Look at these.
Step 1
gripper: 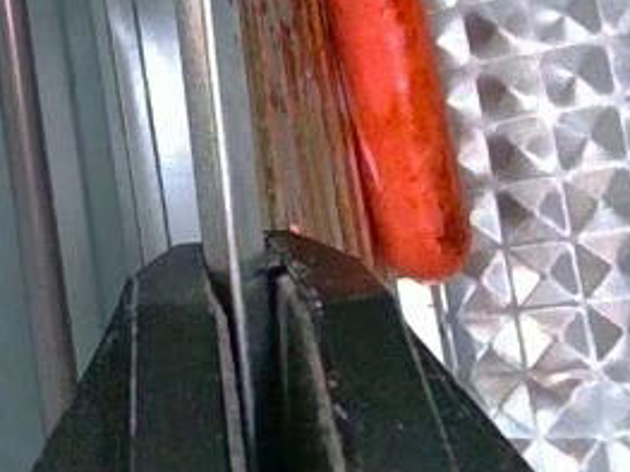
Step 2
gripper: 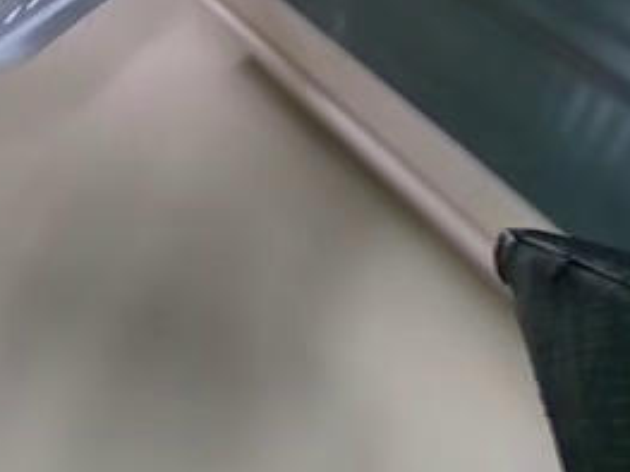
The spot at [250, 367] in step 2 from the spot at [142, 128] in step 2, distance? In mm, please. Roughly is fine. 123 mm
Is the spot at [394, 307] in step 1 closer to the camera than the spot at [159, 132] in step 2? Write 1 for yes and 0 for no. 1
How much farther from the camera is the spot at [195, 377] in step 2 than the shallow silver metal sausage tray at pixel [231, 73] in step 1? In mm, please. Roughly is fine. 174 mm
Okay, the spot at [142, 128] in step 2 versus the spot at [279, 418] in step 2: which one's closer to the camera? the spot at [279, 418] in step 2
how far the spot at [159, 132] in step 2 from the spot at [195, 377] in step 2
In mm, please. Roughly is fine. 121 mm
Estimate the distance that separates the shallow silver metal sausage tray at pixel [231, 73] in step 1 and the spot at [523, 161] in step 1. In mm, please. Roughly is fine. 173 mm
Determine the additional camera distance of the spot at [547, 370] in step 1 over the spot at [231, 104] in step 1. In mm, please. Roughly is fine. 161 mm
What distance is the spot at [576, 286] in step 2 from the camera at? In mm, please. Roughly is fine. 94 mm
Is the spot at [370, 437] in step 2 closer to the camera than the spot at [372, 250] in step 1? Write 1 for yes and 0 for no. 0
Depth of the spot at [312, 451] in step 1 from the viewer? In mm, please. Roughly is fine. 71 mm
